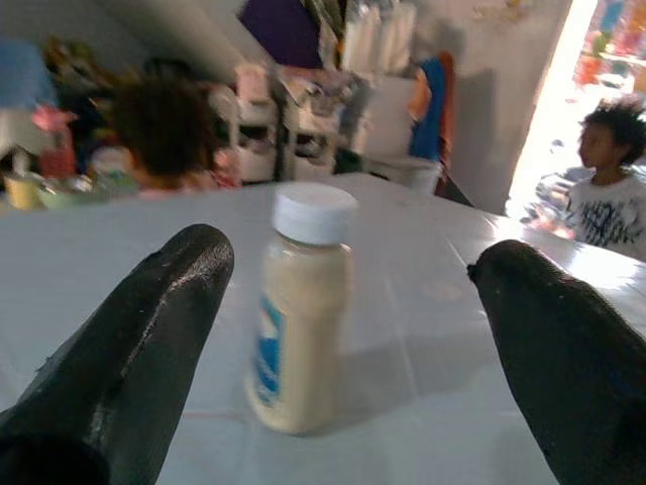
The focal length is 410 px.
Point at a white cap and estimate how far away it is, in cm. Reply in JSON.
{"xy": [313, 212], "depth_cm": 18.6}
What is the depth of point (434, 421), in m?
0.257
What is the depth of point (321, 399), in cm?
23.0
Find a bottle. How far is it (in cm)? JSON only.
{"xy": [308, 260], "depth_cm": 19.5}
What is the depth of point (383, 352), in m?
0.319
